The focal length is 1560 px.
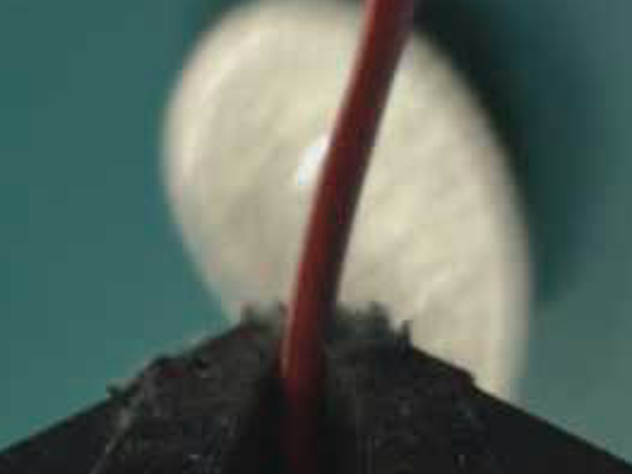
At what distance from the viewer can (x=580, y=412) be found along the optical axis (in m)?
0.309

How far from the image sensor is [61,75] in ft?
1.121

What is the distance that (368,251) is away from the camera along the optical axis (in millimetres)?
313

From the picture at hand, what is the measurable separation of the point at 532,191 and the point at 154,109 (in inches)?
3.34

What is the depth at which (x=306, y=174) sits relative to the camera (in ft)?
1.017

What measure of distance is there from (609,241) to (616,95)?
1.12 inches

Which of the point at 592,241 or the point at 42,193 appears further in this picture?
the point at 42,193

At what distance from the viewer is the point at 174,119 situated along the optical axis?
0.980ft

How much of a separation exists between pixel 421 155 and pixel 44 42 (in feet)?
0.307

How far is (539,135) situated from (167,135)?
83 mm

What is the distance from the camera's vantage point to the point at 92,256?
353 millimetres

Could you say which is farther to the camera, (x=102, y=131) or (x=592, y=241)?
(x=102, y=131)

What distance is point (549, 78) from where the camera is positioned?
290mm

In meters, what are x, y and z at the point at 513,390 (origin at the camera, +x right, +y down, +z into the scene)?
(0.040, 0.031, 0.315)

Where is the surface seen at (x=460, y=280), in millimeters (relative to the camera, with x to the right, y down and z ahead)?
(28, 8, 304)

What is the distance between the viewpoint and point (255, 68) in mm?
293

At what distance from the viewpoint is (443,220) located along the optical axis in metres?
0.303

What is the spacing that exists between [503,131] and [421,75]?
0.032m

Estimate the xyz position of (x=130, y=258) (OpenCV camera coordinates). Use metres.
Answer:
(-0.041, 0.005, 0.349)

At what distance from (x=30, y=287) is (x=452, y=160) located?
120 millimetres
